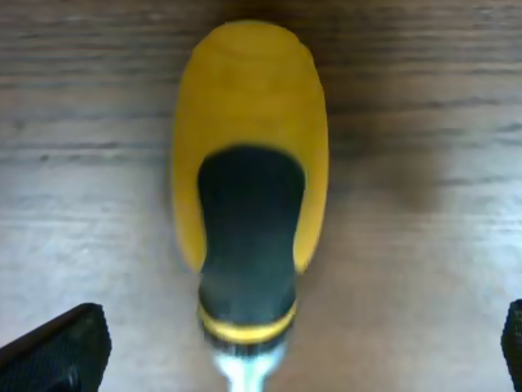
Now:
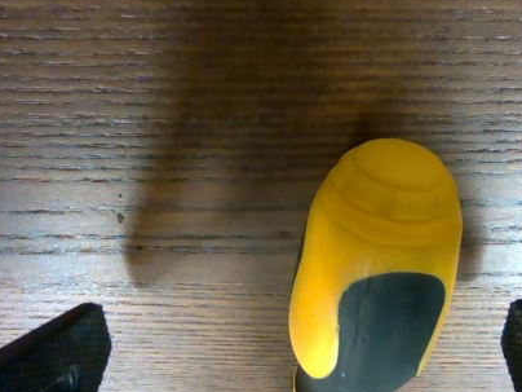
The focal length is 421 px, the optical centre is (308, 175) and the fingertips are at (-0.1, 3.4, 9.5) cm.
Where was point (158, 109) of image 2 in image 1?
[38, 5]
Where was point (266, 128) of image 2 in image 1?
[148, 26]
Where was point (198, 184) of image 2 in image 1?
[91, 89]
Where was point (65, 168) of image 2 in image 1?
out of view
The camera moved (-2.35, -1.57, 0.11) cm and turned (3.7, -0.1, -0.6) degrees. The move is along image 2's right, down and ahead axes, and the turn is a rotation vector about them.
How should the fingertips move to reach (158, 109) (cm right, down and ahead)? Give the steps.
In image 1: (38, 5)
Lens distortion: small
Corrected for the turn = (38, 5) rotated by (-3.7, 0.1, 0.6) degrees = (47, 33)
Shift in x = 47 - 158 = -111 px
Pixels from centre = 47 - 308 = -261 px
Depth = (focal length * move right - pixels from centre * move ahead) / shift = (421 * (-2.35) - (-261) * 0.11) / (-111) = (-989.35 - (-28.71)) / (-111) = -960.64 / (-111) = 8.7 cm
Right of the camera = (x - centre x) * depth / focal length = (158 - 308) * 8.7 / 421 = -3.1 cm
Down from the camera = (y - centre y) * depth / focal length = (109 - 175) * 8.7 / 421 = -1.4 cm
From the fingertips = (right, down, depth) - fingertips = (-3.1, -1.4, 8.7) - (-0.1, 3.4, 9.5) = (-3.0, -4.8, -0.8) cm
Is that point where the fingertips would close? no
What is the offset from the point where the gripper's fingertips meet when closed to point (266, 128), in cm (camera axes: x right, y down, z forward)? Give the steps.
In image 1: (148, 26)
Lens distortion: small
Corrected for the turn = (148, 26) rotated by (-3.7, 0.1, 0.6) degrees = (153, 54)
Shift in x = 153 - 266 = -113 px
Pixels from centre = 153 - 308 = -155 px
Depth = (focal length * move right - pixels from centre * move ahead) / shift = (421 * (-2.35) - (-155) * 0.11) / (-113) = (-989.35 - (-17.05)) / (-113) = -972.3 / (-113) = 8.6 cm
Right of the camera = (x - centre x) * depth / focal length = (266 - 308) * 8.6 / 421 = -0.9 cm
Down from the camera = (y - centre y) * depth / focal length = (128 - 175) * 8.6 / 421 = -1.0 cm
From the fingertips = (right, down, depth) - fingertips = (-0.9, -1.0, 8.6) - (-0.1, 3.4, 9.5) = (-0.8, -4.4, -0.9) cm
Is that point where the fingertips would close? no
